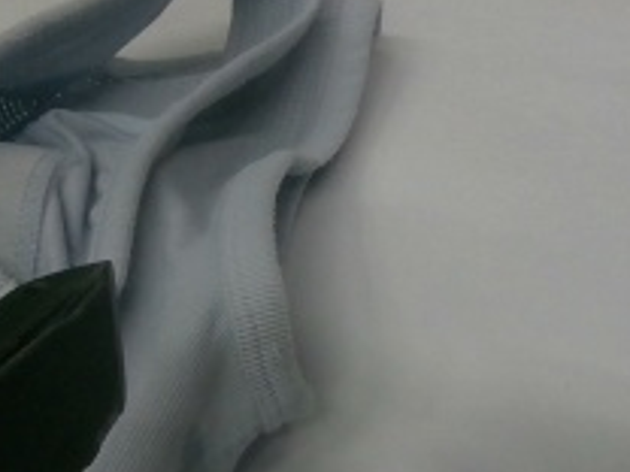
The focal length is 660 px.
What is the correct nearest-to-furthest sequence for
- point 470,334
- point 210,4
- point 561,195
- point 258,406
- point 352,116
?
1. point 258,406
2. point 470,334
3. point 561,195
4. point 352,116
5. point 210,4

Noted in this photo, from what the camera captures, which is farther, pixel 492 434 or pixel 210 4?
pixel 210 4

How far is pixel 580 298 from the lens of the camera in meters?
0.187

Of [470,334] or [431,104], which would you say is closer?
[470,334]

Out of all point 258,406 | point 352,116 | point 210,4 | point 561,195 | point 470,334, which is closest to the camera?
point 258,406

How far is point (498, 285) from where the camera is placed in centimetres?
19.5

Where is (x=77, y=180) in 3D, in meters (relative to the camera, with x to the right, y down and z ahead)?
(-0.074, -0.017, 0.212)

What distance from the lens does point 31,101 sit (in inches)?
9.69

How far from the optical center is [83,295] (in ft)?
0.248

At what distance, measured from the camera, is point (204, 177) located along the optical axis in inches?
8.54

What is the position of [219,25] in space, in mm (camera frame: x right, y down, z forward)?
(-45, -101, 323)

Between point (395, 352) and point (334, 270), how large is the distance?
0.036 meters

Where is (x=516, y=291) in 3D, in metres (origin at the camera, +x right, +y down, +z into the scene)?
(0.060, 0.017, 0.193)

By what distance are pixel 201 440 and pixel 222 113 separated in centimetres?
13.2

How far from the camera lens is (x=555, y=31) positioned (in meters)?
0.279

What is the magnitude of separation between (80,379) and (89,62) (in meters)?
0.195

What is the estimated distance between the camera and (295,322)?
0.199 meters

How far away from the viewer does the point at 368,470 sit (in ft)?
0.537

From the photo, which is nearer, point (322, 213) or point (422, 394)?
point (422, 394)

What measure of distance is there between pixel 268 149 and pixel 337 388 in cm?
9.5

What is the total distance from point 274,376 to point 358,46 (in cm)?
14.5

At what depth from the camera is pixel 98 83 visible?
0.273m

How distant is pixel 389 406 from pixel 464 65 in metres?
0.158
